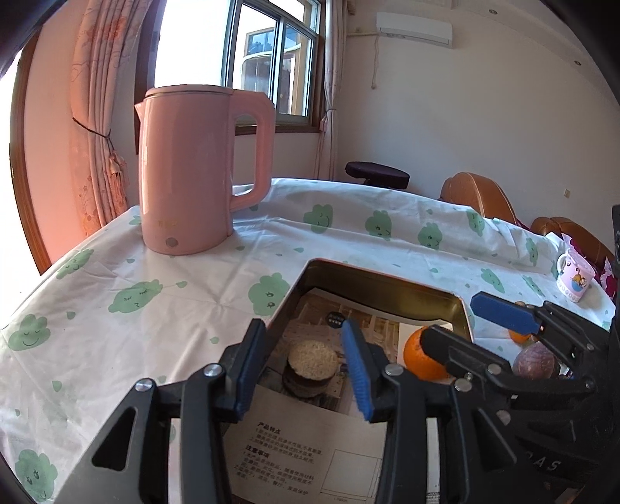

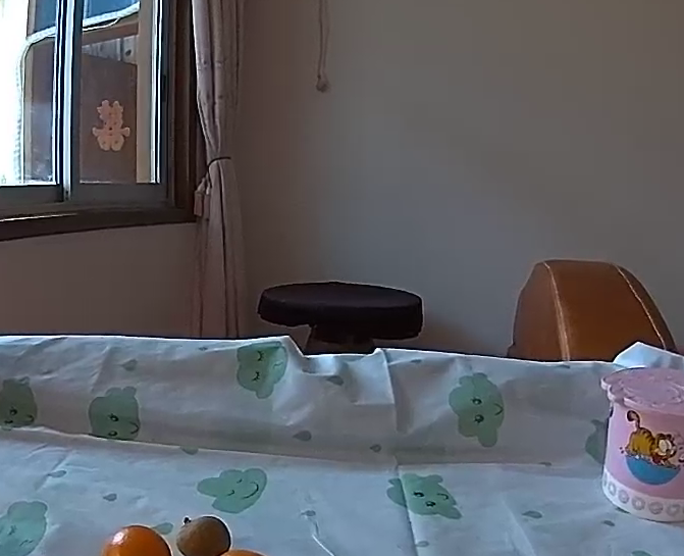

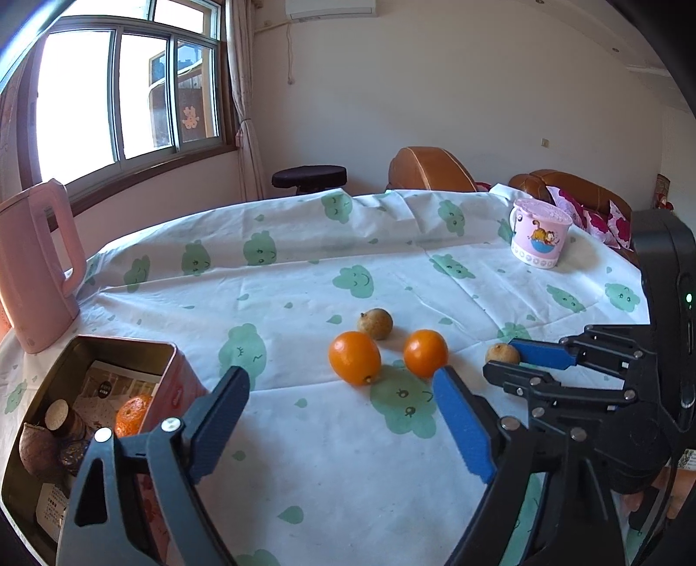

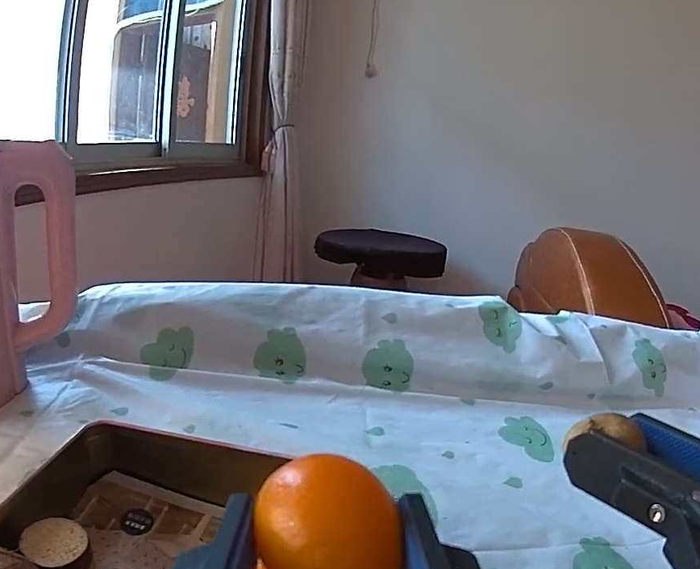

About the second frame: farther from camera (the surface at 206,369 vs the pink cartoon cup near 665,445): the surface at 206,369
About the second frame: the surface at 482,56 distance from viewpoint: 244.7 cm
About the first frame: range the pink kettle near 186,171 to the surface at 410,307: 28.5 cm
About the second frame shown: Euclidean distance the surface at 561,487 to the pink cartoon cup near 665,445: 8.8 cm
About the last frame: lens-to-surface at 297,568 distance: 8.8 cm
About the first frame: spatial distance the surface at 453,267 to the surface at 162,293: 38.7 cm
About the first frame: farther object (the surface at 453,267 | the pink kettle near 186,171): the surface at 453,267
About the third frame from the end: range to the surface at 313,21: 261.8 cm
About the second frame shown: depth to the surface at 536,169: 243.3 cm
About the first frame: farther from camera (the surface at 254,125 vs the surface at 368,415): the surface at 254,125
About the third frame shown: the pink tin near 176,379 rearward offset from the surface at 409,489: 2.2 cm
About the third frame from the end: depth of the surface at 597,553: 32.9 cm
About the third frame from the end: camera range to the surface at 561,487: 41.5 cm
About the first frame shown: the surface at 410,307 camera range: 20.7 cm
